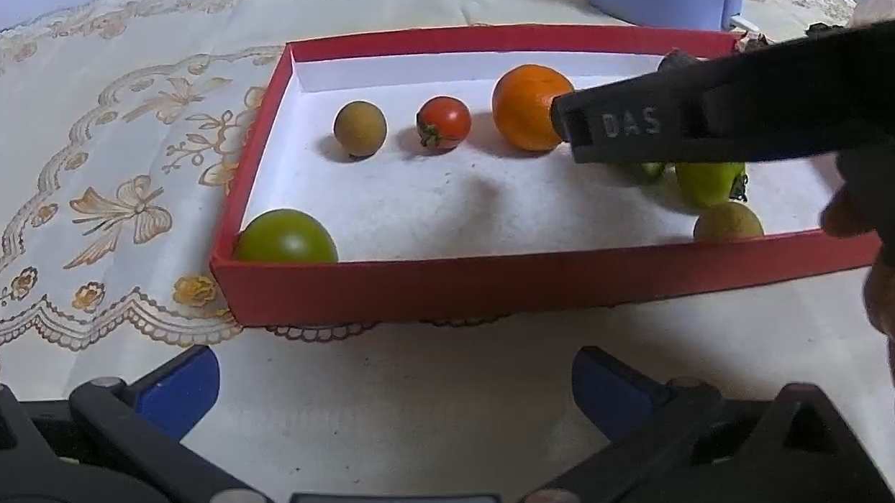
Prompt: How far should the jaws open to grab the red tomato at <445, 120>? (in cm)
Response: 2.7

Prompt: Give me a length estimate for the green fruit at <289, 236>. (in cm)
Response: 3.2

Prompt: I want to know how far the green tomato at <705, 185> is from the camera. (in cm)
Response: 20.8

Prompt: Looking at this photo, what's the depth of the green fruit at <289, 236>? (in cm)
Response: 18.0

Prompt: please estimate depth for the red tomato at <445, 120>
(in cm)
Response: 24.9

